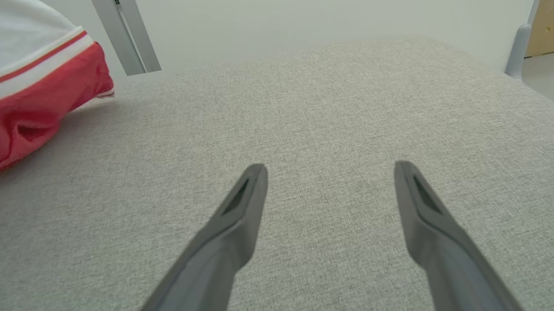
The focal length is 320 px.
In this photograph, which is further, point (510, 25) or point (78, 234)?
point (510, 25)

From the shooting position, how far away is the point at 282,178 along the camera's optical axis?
24.4 centimetres

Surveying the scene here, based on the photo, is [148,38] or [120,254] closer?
[120,254]

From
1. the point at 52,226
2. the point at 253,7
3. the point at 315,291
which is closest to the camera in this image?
the point at 315,291

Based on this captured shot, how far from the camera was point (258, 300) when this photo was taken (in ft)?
0.597

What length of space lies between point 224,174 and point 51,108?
165 millimetres

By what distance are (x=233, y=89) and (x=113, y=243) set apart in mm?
203

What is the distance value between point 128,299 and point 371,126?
8.56 inches

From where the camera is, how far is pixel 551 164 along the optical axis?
22.2cm

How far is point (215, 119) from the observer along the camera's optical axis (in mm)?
317

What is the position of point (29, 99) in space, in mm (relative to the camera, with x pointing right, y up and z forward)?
(-194, 45, 273)

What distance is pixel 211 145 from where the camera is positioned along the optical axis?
284 millimetres

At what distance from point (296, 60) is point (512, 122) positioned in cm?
26.3

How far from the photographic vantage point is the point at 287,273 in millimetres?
190

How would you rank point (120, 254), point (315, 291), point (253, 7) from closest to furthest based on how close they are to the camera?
point (315, 291)
point (120, 254)
point (253, 7)

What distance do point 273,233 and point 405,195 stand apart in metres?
0.133

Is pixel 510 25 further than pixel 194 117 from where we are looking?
Yes

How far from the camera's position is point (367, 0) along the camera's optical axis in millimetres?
709

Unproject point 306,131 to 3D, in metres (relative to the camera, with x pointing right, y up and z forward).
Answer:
(0.027, 0.022, 0.285)

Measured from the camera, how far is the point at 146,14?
0.686m

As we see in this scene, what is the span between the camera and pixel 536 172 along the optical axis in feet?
0.717

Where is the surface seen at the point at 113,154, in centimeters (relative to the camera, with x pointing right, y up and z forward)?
(-13.8, 0.1, 29.2)

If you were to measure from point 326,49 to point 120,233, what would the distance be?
0.344 metres
